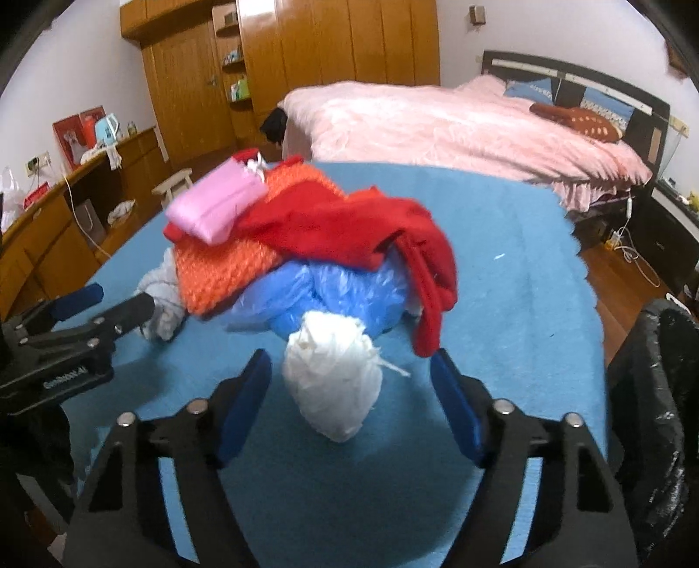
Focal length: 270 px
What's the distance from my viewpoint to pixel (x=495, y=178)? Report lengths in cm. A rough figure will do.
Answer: Roughly 33 cm
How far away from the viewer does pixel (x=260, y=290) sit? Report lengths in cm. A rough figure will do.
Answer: Roughly 16 cm
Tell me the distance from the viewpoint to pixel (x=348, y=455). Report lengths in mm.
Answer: Roughly 115 mm
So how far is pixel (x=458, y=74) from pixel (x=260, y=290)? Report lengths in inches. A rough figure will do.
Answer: Roughly 136 in
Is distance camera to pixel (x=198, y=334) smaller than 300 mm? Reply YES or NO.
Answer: YES
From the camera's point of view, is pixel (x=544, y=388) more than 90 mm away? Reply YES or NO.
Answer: YES
